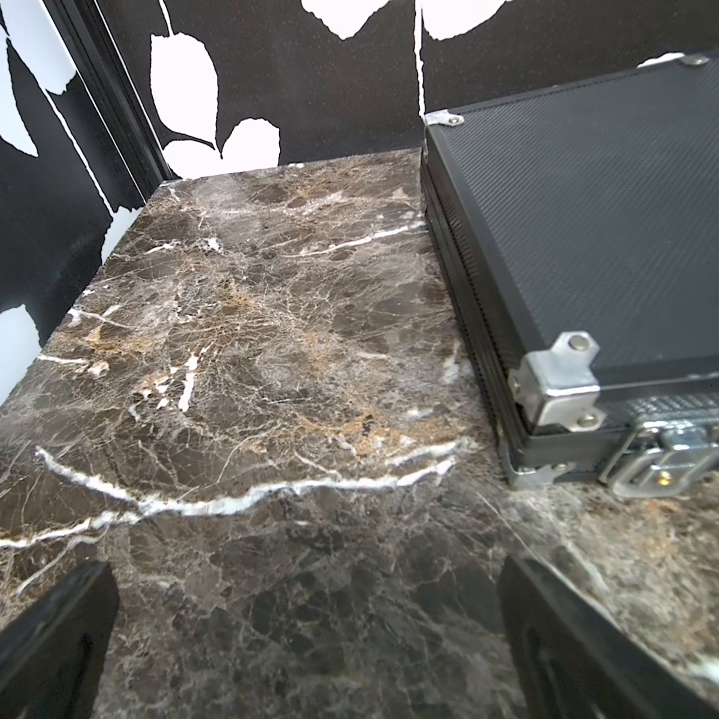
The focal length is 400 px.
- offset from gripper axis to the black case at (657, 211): right: 141 mm / up: 61 mm
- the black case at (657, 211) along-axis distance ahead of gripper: 104 mm
